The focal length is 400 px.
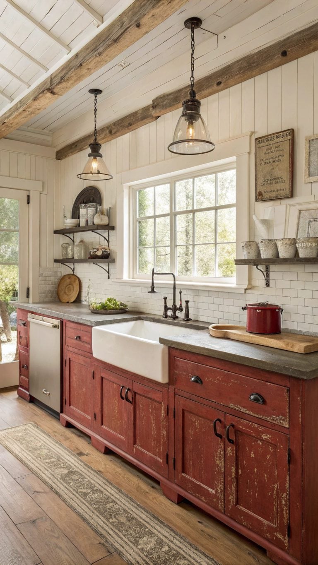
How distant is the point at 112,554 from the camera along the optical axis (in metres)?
2.01

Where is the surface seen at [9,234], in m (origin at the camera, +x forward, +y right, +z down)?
(4.80, -1.81, -0.58)

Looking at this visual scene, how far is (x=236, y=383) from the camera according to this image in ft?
6.63

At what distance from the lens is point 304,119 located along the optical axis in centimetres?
243

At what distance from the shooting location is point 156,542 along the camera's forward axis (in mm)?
2084

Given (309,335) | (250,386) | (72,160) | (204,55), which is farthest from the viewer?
(72,160)

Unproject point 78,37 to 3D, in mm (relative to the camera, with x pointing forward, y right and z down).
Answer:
(2840, -578, -1758)

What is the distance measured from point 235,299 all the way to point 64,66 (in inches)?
87.9

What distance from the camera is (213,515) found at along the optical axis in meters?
2.17

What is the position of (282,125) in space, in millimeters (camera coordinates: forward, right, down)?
(2559, 796, -1017)

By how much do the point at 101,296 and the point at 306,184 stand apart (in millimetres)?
2610

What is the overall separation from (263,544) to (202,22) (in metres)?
3.20

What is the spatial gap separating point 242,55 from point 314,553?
299 cm

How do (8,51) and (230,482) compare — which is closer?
(230,482)

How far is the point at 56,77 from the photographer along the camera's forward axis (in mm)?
3191

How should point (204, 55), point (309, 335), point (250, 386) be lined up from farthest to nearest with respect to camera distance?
point (204, 55), point (309, 335), point (250, 386)

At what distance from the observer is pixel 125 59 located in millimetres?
3295

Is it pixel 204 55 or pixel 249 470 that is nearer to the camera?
pixel 249 470

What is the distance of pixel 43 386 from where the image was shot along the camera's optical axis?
13.1 ft

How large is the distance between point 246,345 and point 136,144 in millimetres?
2451

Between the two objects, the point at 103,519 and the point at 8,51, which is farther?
the point at 8,51

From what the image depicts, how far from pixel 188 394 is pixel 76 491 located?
1.04 meters

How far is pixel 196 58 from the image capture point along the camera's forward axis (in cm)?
310
